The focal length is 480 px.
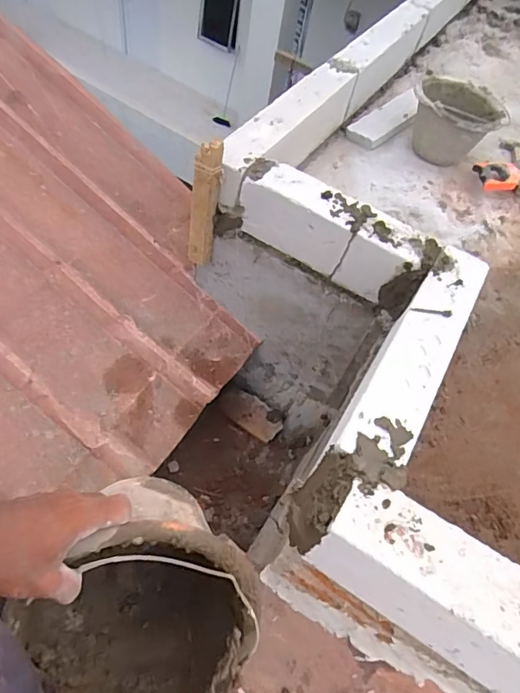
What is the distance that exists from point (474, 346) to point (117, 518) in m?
0.864

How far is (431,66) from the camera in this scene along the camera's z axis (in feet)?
5.626

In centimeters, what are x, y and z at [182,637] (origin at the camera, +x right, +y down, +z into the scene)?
(-9.3, 34.7, 59.3)

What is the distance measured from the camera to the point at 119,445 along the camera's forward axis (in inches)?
44.09

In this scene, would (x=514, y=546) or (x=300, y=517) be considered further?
(x=514, y=546)

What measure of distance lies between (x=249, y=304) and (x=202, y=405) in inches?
11.44

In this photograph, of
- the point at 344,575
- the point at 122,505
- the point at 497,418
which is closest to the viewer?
the point at 122,505

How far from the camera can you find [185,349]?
4.194 ft

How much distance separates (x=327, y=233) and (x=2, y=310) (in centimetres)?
80.3

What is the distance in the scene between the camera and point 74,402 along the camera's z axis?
1.147 meters

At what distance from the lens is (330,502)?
65.3 cm

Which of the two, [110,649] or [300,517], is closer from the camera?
[110,649]

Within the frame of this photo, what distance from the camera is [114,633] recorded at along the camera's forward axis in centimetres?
58.2

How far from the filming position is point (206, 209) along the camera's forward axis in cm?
110.3

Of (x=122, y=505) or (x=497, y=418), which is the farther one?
(x=497, y=418)

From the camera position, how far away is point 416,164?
54.59 inches

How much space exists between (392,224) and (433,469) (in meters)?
0.477

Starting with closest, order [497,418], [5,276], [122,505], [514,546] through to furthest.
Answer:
[122,505] → [514,546] → [497,418] → [5,276]

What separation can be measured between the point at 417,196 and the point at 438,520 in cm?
93.8

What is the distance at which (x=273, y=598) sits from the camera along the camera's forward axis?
36.68 inches

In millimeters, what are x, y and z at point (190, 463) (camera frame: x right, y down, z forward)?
(-190, 317, 1322)

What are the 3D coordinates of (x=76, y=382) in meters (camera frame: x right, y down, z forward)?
(-0.451, 0.086, 1.174)

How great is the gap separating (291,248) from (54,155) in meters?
0.782
